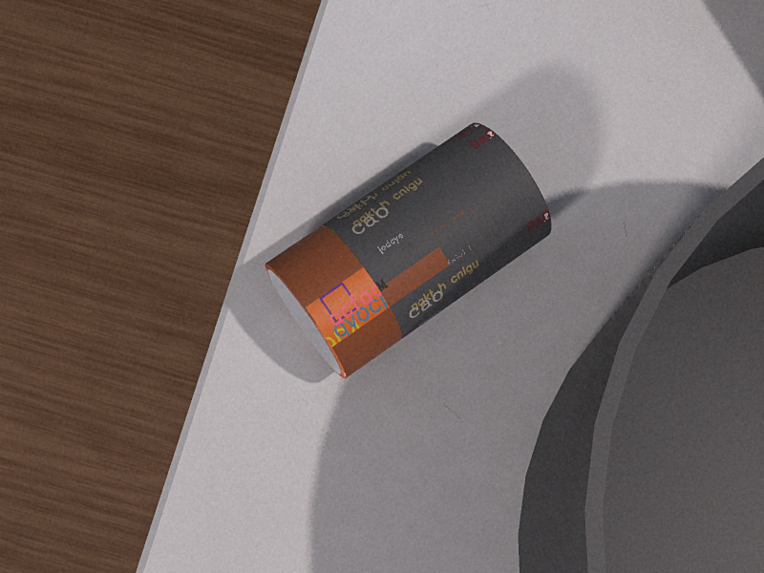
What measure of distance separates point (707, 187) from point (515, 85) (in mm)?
56

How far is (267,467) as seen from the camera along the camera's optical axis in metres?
0.309

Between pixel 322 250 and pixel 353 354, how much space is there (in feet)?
0.081

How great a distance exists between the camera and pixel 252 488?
308mm

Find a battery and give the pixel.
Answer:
[411, 247]

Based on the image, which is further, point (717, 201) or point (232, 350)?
point (232, 350)

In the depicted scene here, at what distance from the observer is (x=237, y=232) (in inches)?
46.72

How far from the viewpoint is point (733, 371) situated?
12.42 inches

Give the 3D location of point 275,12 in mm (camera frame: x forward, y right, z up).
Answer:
(1239, -103, 264)

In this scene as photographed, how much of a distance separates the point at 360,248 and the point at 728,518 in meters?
0.110

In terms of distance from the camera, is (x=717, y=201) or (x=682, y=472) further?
(x=682, y=472)

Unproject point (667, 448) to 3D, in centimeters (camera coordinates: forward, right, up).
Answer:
(31.0, 6.9, -3.9)

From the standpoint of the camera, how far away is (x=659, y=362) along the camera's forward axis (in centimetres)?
31.5

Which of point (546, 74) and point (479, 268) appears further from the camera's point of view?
point (546, 74)

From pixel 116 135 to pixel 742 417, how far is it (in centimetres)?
96.8

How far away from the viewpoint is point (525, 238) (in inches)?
11.84

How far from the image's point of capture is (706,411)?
313 mm

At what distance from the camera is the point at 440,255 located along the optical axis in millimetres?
291
